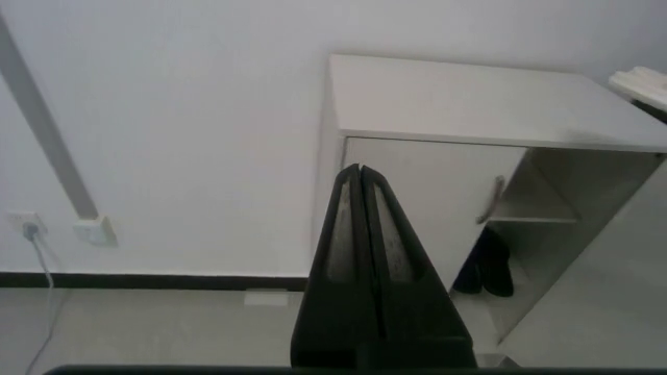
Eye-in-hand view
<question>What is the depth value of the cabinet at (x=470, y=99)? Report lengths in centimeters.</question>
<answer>51.6 centimeters or so.</answer>
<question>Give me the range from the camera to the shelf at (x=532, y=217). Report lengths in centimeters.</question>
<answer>The shelf at (x=532, y=217) sits about 67.0 centimeters away.</answer>
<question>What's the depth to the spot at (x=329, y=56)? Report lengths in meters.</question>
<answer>Looks like 0.617 meters.</answer>
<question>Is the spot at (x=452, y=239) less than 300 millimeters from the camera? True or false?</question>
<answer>False</answer>
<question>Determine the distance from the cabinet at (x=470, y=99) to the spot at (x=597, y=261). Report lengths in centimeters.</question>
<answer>I'd say 40.7 centimeters.</answer>
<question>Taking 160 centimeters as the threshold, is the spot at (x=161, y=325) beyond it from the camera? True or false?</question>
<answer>False</answer>
